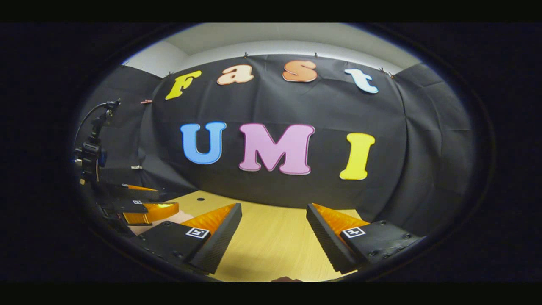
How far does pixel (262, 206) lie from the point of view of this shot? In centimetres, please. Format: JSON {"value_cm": 79.7}
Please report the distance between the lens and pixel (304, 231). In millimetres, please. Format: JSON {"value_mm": 525}
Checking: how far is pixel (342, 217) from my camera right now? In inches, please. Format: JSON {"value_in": 3.9}
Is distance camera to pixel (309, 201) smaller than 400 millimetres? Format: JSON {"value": false}
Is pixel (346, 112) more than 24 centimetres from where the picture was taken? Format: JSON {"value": true}
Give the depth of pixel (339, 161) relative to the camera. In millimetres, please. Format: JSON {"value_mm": 590}
